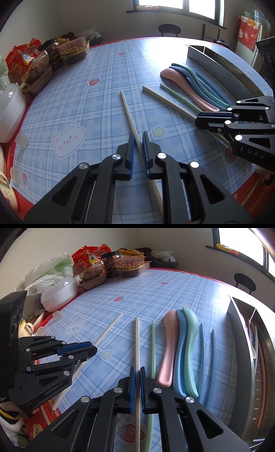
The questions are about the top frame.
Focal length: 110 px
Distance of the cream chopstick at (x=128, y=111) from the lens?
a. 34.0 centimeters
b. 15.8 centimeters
b. 15.8 centimeters
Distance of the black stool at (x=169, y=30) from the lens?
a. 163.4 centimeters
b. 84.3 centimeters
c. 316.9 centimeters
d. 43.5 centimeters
b. 84.3 centimeters
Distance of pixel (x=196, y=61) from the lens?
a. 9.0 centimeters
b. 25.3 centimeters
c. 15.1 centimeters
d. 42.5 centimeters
b. 25.3 centimeters
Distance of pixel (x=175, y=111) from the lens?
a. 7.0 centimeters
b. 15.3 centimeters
b. 15.3 centimeters
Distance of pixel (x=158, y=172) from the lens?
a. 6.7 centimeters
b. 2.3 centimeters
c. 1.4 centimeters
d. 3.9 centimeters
a. 6.7 centimeters
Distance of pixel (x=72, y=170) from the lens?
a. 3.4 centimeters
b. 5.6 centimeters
b. 5.6 centimeters
